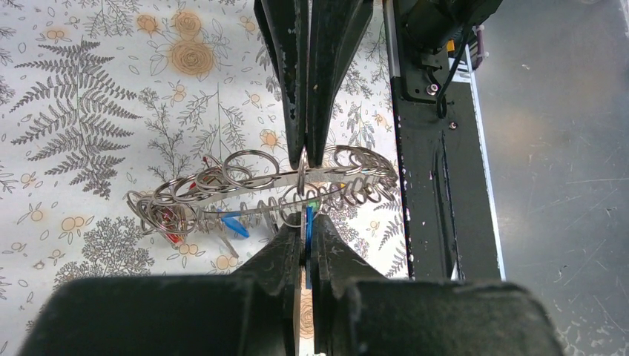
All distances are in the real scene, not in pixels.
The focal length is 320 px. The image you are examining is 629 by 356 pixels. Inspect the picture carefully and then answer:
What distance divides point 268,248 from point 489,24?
1.763 ft

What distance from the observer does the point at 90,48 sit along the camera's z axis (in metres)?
0.306

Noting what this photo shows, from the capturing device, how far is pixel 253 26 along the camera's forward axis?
0.363m

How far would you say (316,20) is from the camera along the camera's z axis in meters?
0.093

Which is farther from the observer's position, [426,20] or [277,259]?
[426,20]

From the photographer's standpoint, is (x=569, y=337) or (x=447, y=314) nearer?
(x=447, y=314)

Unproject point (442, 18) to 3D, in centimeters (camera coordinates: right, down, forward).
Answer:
(14.7, -18.9, 36.8)

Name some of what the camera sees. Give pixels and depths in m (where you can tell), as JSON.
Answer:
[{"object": "keyring", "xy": [245, 182]}, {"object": "blue key", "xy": [308, 234], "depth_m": 0.113}, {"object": "red key", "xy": [173, 238], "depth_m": 0.285}]

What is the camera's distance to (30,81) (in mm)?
284

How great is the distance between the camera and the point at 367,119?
1.245 ft

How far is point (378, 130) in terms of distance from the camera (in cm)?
38.0

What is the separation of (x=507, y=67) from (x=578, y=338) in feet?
1.229

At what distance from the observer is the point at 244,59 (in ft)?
1.150

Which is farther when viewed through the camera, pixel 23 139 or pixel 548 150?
pixel 548 150

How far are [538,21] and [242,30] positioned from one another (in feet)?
1.586

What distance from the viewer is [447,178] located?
0.391 m

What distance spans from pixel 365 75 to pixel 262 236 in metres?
0.232

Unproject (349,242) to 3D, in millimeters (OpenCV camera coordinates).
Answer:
(36, 64, 338)
